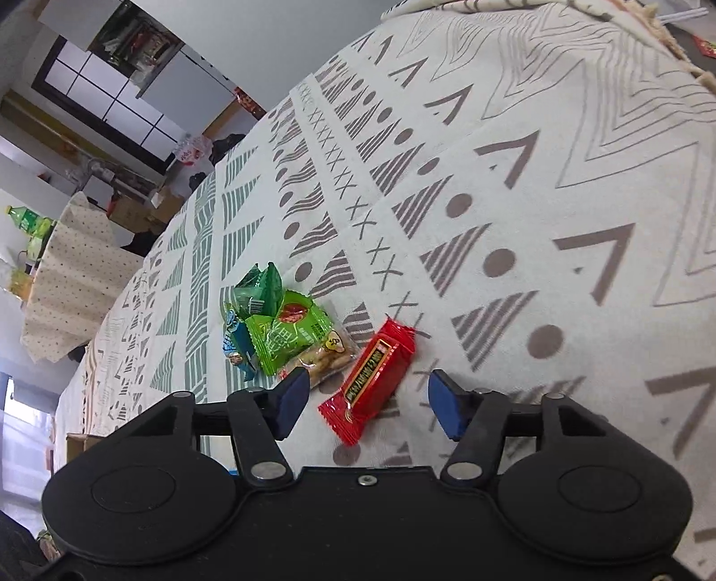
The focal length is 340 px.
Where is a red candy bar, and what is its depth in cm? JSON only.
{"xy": [374, 380], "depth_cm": 16.2}
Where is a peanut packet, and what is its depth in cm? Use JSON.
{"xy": [327, 355], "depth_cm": 18.7}
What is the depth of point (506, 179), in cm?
17.0
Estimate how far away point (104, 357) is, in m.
0.577
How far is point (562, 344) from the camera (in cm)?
12.5
